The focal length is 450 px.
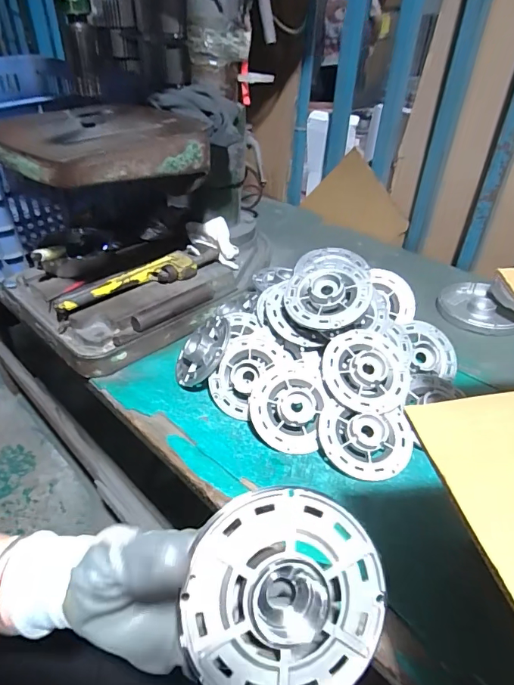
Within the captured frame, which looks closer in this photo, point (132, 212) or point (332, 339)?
point (332, 339)

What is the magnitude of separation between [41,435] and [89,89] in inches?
46.59

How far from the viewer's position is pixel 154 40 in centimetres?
102.9

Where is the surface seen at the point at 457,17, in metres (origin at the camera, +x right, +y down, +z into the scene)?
(0.355, -0.578, 0.862)

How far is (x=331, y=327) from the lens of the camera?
0.577 meters

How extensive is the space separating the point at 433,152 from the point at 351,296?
1.795 ft

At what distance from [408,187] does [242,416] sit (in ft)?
2.292

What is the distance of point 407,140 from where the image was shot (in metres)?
0.994

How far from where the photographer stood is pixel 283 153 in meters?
1.170

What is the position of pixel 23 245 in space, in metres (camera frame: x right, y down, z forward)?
(-0.447, -0.185, 0.840)

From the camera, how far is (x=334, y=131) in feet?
3.593

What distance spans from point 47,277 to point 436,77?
0.829m

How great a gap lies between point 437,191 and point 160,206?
22.26 inches

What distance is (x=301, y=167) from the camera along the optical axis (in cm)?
117.7

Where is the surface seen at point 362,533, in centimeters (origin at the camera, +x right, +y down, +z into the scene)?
(5.7, 10.5, 24.4)

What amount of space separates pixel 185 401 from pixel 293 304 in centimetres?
19.8

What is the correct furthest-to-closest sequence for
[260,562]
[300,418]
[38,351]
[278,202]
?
1. [38,351]
2. [278,202]
3. [300,418]
4. [260,562]

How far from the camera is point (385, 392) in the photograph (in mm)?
564

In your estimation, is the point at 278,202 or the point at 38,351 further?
the point at 38,351

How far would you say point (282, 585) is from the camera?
249 millimetres

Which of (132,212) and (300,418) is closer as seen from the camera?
(300,418)

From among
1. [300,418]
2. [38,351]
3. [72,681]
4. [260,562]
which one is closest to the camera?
[260,562]

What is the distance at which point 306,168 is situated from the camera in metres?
1.190
